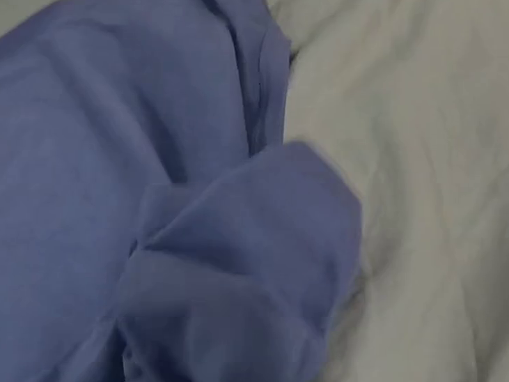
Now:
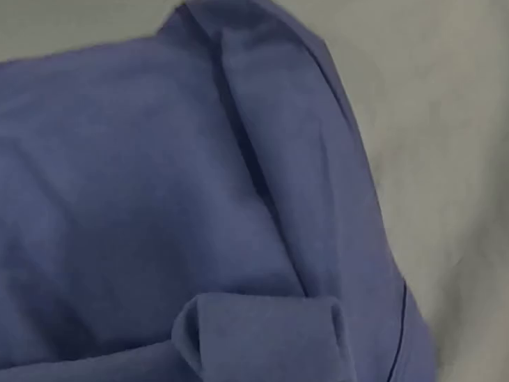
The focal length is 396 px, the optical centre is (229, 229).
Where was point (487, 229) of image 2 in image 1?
[336, 12]
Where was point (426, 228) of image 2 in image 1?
[298, 16]
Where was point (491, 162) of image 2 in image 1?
out of view
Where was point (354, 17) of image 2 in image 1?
out of view
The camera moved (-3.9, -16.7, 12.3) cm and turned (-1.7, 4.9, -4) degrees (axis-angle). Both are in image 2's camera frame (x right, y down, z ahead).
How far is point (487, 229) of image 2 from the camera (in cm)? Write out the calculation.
In image 1: (336, 12)
Lens distortion: too large to triangulate
Depth ~ 14.5 cm
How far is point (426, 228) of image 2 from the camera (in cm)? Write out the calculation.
In image 1: (298, 16)
Lens distortion: too large to triangulate
Depth ~ 14.9 cm
